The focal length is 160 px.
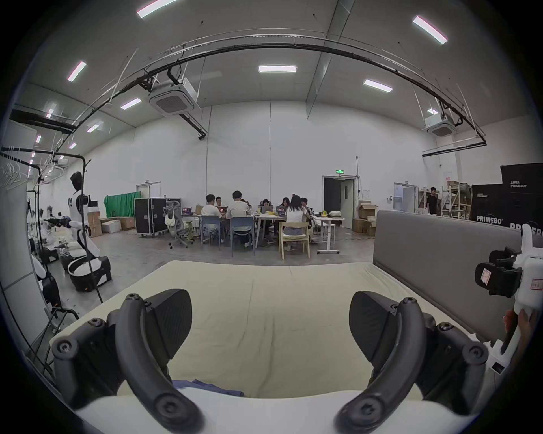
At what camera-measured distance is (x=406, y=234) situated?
888 millimetres

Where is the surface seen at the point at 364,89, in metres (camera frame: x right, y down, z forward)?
(3.492, -4.841, 4.090)

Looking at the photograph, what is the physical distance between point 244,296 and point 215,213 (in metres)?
2.82

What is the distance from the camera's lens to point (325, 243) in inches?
163.96

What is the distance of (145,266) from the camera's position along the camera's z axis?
222.2 cm

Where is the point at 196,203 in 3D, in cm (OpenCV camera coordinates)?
(-306.9, -61.2, 614.3)

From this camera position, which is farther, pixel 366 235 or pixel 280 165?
pixel 280 165

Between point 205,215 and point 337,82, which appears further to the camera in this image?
point 337,82

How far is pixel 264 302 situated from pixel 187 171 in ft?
21.98

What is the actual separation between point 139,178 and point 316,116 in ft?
28.59

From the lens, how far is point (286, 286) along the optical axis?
3.371 feet

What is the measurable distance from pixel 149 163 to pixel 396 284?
894.1 centimetres

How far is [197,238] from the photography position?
4.29 metres

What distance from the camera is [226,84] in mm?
4361

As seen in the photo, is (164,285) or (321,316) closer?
(321,316)

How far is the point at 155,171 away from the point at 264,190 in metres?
5.20

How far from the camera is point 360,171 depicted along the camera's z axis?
19.789 ft

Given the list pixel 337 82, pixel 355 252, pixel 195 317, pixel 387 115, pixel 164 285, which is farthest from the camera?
pixel 387 115

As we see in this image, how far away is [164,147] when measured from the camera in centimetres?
587.8

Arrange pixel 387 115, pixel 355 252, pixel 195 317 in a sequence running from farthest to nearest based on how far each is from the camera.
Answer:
pixel 387 115 > pixel 355 252 > pixel 195 317

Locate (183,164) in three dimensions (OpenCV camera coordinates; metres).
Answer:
(-3.795, -2.311, 5.986)

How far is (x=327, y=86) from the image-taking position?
442.3 cm

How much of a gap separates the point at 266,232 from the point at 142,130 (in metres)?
8.16
